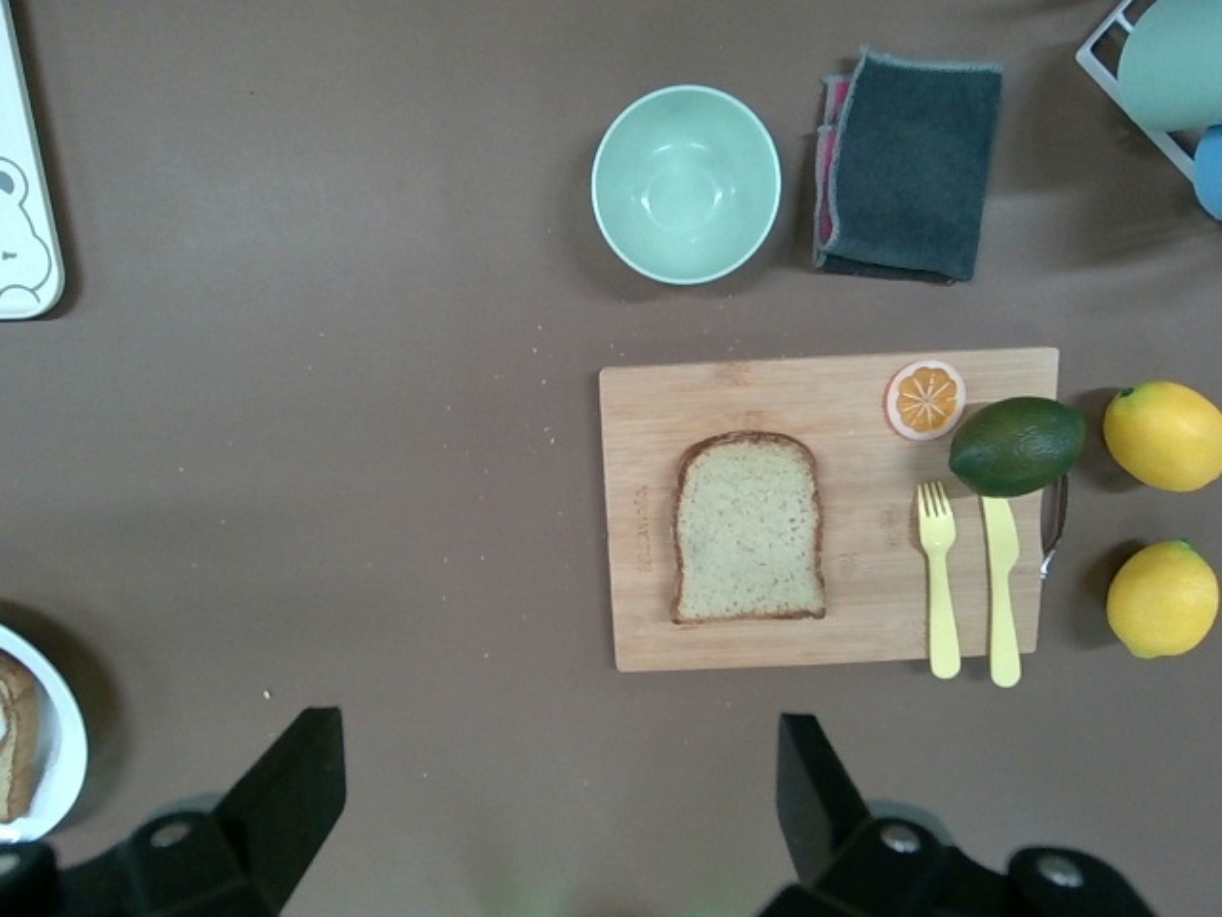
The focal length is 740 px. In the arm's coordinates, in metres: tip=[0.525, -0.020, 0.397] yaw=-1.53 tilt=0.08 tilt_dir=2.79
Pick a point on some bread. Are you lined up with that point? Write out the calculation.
Bread: at (749, 520)
Where the gripper would land: (611, 443)
Offset right in the picture ≈ 0.102 m
Offset up in the picture ≈ -0.059 m
Picture right, in the arm's axes = (cos(yaw), sin(yaw)) = (cos(-1.53), sin(-1.53)) = (0.041, -0.999)
Picture up, in the arm's axes = (-sin(yaw), cos(yaw)) = (0.999, 0.041)
Move = offset right · picture right + offset up · picture up = 0.102 · (0.041, -0.999) + (-0.059) · (0.999, 0.041) = (-0.055, -0.104) m
Goal = tip + move = (0.525, -0.020) + (-0.055, -0.104) = (0.470, -0.124) m
Distance to move = √((-0.055)² + (-0.104)²) = 0.118 m
Lined up (within 0.02 m)? 0.118 ≥ 0.02, so no
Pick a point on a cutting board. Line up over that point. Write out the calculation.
Cutting board: at (825, 400)
Where the gripper would land: (611, 443)
Offset right in the picture ≈ 0.155 m
Offset up in the picture ≈ 0.030 m
Picture right, in the arm's axes = (cos(yaw), sin(yaw)) = (cos(-1.53), sin(-1.53)) = (0.041, -0.999)
Picture up, in the arm's axes = (-sin(yaw), cos(yaw)) = (0.999, 0.041)
Move = offset right · picture right + offset up · picture up = 0.155 · (0.041, -0.999) + 0.030 · (0.999, 0.041) = (0.036, -0.154) m
Goal = tip + move = (0.525, -0.020) + (0.036, -0.154) = (0.561, -0.174) m
Distance to move = √(0.036² + (-0.154)²) = 0.158 m
Lined up before the move (within 0.02 m)? 0.158 ≥ 0.02, so no
